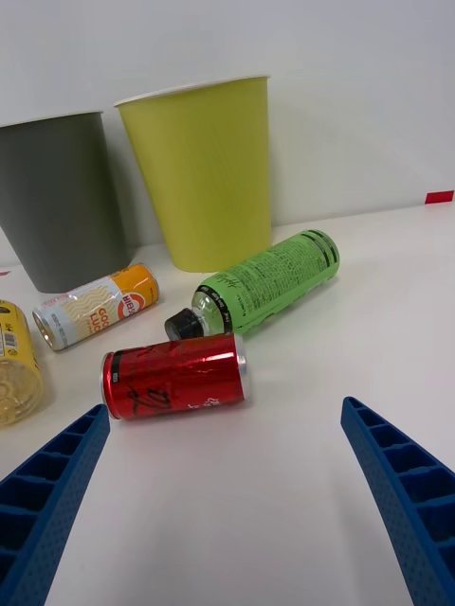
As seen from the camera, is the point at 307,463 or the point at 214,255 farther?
the point at 214,255

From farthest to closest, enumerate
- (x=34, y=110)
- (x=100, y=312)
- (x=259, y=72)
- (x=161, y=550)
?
1. (x=34, y=110)
2. (x=259, y=72)
3. (x=100, y=312)
4. (x=161, y=550)

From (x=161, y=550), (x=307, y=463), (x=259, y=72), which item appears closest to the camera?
(x=161, y=550)

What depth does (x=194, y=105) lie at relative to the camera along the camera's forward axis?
408mm

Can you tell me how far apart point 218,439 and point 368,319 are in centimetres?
19.0

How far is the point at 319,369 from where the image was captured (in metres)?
0.305

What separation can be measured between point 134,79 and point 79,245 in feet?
0.880

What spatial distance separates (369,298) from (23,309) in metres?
0.462

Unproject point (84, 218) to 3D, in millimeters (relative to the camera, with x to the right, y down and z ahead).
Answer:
(-198, -120, 520)

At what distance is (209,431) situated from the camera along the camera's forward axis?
26.7 cm

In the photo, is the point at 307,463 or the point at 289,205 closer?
the point at 307,463

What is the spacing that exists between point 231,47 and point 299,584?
2.029 ft

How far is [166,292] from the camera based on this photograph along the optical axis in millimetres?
493

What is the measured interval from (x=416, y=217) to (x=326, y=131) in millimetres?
198

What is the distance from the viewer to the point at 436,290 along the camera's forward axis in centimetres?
38.3

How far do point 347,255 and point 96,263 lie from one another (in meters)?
0.361

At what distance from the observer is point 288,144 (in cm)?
59.8

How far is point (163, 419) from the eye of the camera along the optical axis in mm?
284

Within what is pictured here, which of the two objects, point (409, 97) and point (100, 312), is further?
point (409, 97)

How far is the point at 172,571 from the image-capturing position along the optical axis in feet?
0.615

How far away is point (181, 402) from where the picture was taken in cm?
26.2

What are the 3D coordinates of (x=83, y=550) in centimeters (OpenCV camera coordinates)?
(-7.9, 13.8, 20.5)

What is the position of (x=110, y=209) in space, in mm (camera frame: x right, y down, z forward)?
(-174, -142, 559)
